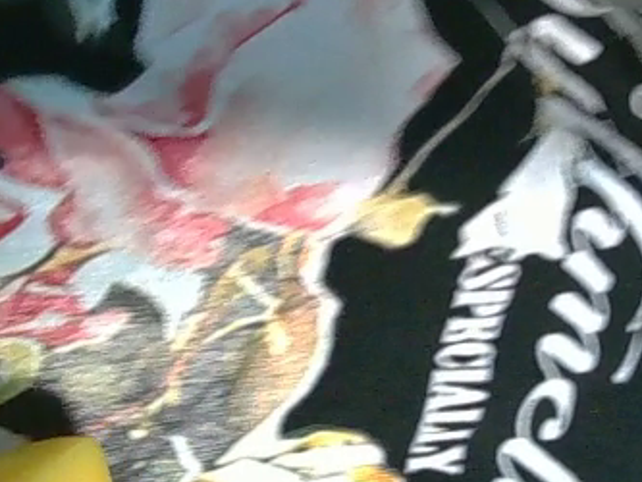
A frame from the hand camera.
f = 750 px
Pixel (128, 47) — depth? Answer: 10.5 centimetres
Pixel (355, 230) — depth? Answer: 12.4 centimetres
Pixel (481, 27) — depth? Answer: 12.7 centimetres
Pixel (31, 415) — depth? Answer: 11.1 centimetres
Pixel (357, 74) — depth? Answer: 12.1 centimetres
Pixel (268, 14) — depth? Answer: 11.4 centimetres
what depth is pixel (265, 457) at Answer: 12.8 centimetres
